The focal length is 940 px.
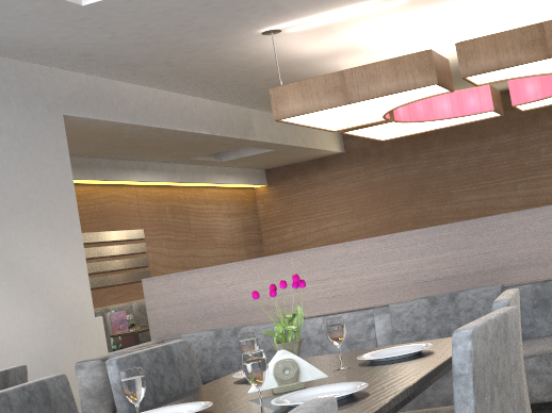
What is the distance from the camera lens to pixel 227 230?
11185mm

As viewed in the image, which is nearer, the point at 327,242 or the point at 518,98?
the point at 518,98

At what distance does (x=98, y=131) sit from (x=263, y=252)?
16.4ft

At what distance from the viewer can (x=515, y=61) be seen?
18.5 ft

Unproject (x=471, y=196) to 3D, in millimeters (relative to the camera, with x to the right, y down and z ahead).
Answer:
(2305, -119, 10955)

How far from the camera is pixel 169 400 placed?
2.55 metres

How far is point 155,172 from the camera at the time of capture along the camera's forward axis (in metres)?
9.54

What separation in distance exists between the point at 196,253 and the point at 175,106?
9.49 feet

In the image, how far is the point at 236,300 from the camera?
567 centimetres

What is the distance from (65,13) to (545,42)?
110 inches

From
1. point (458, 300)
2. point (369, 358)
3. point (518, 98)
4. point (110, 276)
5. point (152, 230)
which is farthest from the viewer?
point (152, 230)

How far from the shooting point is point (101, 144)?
7904mm

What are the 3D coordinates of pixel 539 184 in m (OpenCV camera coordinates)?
(3.04, -0.25, 10.63)

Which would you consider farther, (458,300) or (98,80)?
(98,80)

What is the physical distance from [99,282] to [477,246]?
14.7 ft

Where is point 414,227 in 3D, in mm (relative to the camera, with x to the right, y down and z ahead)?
(1661, 250, 11242)

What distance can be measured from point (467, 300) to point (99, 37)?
276 cm

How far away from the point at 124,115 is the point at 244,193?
4781mm

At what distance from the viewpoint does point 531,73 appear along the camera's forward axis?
241 inches

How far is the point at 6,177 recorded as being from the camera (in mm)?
5786

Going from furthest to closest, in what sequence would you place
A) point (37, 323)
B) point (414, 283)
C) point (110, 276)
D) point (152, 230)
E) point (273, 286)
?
1. point (152, 230)
2. point (110, 276)
3. point (37, 323)
4. point (414, 283)
5. point (273, 286)

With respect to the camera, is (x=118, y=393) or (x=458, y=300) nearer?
(x=118, y=393)

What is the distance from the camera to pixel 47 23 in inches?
213
